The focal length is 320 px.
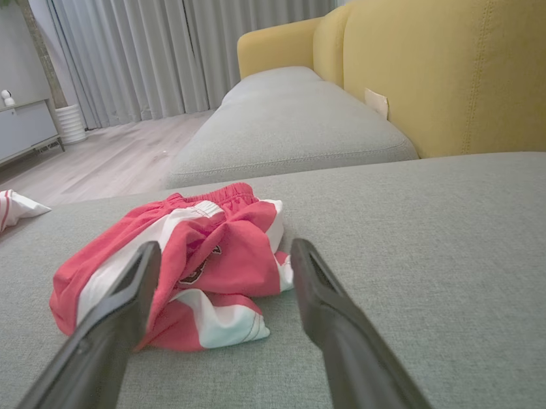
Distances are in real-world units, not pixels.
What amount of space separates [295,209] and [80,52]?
430.2cm

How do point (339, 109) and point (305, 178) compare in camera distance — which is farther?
point (339, 109)

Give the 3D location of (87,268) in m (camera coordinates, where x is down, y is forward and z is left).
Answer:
(0.040, 0.182, 0.115)

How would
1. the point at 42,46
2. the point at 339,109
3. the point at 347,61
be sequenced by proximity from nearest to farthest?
the point at 339,109
the point at 347,61
the point at 42,46

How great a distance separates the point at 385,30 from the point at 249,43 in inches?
80.81

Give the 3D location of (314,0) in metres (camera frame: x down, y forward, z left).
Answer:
(-2.059, 3.443, -0.401)

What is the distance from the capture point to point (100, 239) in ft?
0.767

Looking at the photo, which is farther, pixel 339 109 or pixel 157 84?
pixel 157 84

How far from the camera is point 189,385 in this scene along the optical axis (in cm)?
18.6

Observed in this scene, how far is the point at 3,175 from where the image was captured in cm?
234.8

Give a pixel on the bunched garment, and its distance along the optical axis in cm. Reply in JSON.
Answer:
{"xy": [194, 264], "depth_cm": 20.9}

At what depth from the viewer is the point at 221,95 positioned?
3.791 metres

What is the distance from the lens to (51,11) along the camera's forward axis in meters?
3.329

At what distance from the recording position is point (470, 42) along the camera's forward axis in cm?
56.5

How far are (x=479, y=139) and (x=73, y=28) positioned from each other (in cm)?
429.3

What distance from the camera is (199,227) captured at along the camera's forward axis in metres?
0.218

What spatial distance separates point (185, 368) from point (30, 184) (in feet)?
8.046

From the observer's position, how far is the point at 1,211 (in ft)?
1.292
